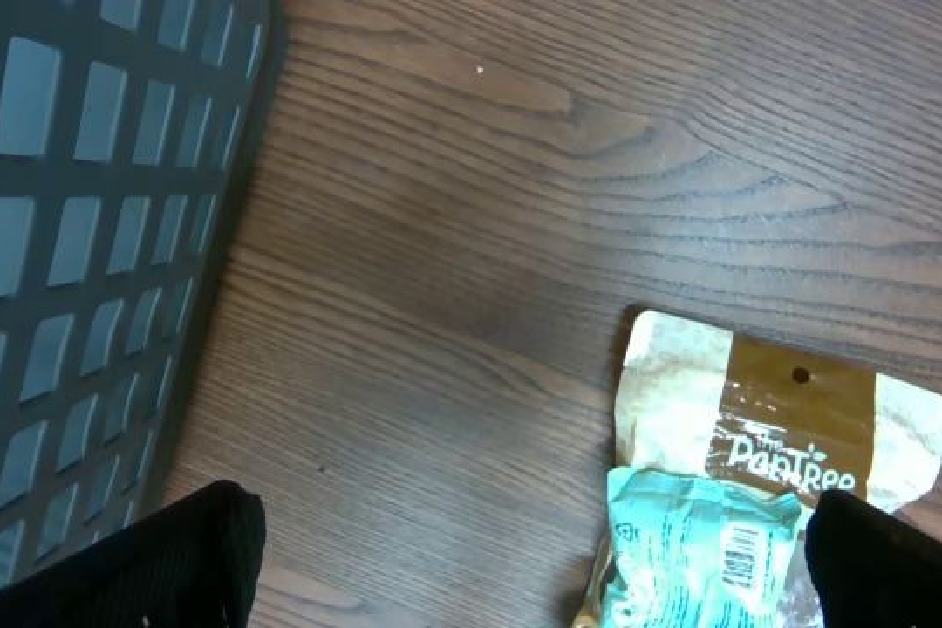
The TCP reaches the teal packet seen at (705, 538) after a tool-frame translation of 75 mm to the right, 115 mm down and 100 mm forward.
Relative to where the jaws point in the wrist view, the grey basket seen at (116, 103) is 57 mm up.
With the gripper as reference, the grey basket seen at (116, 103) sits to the left.
